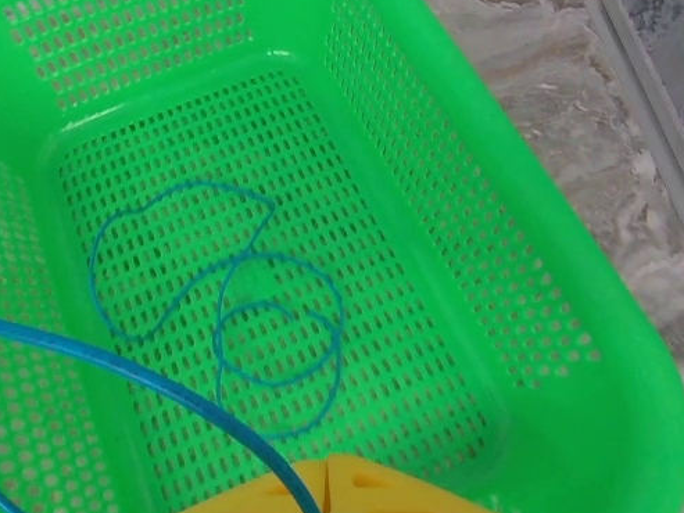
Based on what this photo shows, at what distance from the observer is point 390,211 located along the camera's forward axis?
0.328 metres

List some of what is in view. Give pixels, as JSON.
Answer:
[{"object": "thin blue cable", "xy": [82, 348]}]

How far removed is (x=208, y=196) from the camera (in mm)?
333

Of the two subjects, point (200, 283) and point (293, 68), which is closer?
point (200, 283)

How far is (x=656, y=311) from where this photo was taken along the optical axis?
1.039ft

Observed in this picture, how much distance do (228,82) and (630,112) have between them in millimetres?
274

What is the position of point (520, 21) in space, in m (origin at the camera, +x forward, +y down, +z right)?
(0.413, -0.174, 0.132)

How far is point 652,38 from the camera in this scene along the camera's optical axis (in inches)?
17.12

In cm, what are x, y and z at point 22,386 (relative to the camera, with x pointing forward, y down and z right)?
(23.0, 5.7, -14.1)

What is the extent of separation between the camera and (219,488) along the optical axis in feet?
0.886

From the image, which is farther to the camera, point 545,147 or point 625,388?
point 545,147

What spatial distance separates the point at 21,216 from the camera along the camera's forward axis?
302 mm

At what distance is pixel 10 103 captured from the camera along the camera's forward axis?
31.6cm

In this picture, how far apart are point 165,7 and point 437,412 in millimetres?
284

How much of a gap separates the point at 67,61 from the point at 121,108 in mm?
43

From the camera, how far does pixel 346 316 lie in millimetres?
305

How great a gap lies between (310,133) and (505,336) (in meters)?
0.176

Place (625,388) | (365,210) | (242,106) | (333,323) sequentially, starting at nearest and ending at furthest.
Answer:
(625,388) < (333,323) < (365,210) < (242,106)
